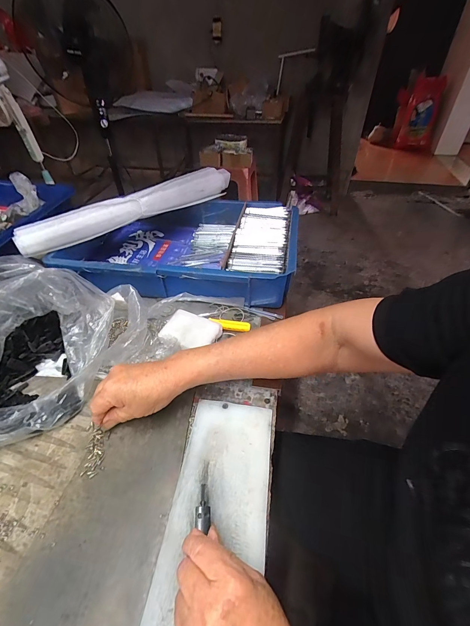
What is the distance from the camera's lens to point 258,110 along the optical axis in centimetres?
158.0

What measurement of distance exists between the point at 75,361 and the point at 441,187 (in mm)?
2460

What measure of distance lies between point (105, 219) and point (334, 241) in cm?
151.4

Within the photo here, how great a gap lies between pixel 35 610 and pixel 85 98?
1832 mm

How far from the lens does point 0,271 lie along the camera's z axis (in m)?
0.408

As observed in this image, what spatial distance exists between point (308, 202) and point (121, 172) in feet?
4.348

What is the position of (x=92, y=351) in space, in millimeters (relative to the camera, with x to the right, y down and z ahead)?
(-190, 51, 393)

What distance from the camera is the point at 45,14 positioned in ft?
3.708

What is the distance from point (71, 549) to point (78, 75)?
176.9 centimetres

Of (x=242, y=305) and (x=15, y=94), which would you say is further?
(x=15, y=94)

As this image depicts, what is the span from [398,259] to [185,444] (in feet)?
5.347

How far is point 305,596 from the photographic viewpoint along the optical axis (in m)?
0.661

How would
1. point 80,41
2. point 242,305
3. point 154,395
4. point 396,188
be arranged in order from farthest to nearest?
1. point 396,188
2. point 80,41
3. point 242,305
4. point 154,395

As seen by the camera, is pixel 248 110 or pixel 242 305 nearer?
pixel 242 305

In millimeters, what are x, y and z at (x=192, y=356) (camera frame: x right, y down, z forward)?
(-48, 50, 337)

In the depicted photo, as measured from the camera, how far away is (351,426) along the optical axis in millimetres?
990

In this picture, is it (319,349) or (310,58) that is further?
(310,58)

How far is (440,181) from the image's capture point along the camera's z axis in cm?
205.4

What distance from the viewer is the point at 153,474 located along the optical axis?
0.319 m

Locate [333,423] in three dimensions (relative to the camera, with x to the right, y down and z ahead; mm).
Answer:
(335, 376, 1001)

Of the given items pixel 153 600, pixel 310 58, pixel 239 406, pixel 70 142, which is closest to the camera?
pixel 153 600

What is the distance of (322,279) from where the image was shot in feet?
5.092

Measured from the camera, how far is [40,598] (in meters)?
0.250
